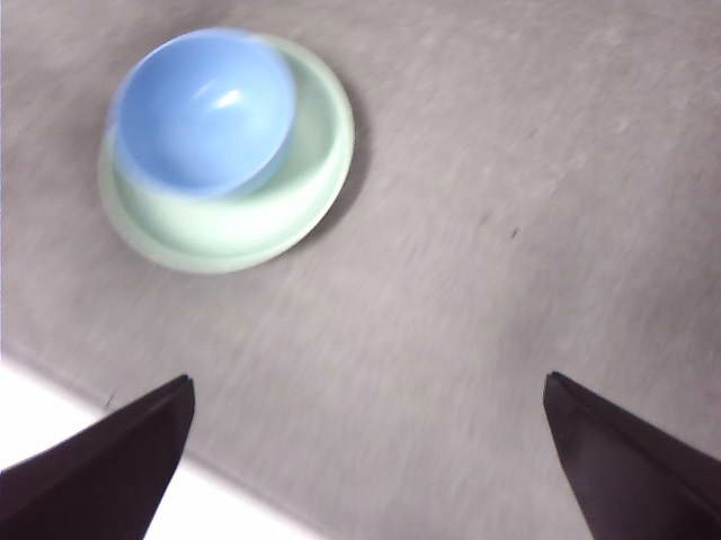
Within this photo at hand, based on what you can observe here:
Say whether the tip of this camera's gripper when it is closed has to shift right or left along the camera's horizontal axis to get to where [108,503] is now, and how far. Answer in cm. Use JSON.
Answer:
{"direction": "left", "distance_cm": 4.7}

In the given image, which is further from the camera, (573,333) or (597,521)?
(573,333)

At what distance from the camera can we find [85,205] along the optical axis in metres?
0.43

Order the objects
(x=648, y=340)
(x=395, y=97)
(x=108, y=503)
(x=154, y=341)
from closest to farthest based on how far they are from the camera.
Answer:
(x=108, y=503)
(x=648, y=340)
(x=154, y=341)
(x=395, y=97)

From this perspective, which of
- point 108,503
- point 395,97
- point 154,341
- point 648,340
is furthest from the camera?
point 395,97

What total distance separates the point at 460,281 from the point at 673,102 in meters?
0.21

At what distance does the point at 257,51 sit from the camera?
38.1cm

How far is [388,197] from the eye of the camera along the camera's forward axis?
398mm

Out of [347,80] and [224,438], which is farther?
[347,80]

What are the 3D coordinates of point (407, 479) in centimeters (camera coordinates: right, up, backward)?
(2.6, -14.4, -34.7)

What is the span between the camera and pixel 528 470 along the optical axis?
13.37 inches

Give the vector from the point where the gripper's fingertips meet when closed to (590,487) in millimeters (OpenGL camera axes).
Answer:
(43, -14, 21)

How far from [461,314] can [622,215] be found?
5.47 inches

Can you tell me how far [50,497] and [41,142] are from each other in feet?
1.54

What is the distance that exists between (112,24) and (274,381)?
14.44 inches

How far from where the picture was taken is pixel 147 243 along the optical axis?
1.361 feet

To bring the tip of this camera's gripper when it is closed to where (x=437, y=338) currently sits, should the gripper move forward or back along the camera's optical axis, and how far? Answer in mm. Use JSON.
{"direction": "forward", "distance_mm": 244}

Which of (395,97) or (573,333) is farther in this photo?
(395,97)

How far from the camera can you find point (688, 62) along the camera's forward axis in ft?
1.30

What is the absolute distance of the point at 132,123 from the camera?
0.38 meters

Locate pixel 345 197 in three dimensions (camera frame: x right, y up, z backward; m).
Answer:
(-0.019, 0.057, -0.404)

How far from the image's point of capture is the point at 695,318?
351 millimetres

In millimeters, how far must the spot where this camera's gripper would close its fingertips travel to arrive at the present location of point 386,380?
247

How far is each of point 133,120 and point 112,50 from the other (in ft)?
0.44

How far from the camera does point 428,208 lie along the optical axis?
39.2cm

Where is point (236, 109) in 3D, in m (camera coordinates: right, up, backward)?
(-0.109, 0.130, -0.417)

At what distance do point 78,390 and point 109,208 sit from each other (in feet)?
0.49
